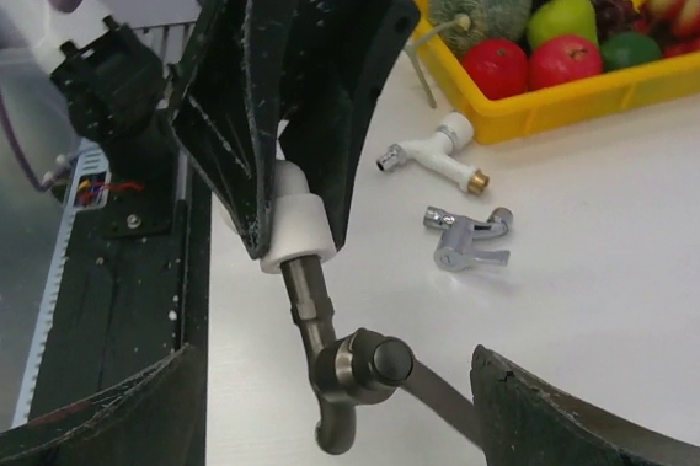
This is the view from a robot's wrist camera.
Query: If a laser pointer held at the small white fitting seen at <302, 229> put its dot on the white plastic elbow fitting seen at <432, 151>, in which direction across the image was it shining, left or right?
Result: Right.
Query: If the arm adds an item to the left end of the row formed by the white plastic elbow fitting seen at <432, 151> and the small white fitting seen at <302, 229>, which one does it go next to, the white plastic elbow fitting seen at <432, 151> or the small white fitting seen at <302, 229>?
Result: The small white fitting.
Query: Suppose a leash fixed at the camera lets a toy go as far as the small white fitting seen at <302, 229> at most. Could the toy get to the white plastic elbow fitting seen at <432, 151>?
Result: No.
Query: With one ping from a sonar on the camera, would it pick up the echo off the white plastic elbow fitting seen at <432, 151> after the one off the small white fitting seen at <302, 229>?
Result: Yes.
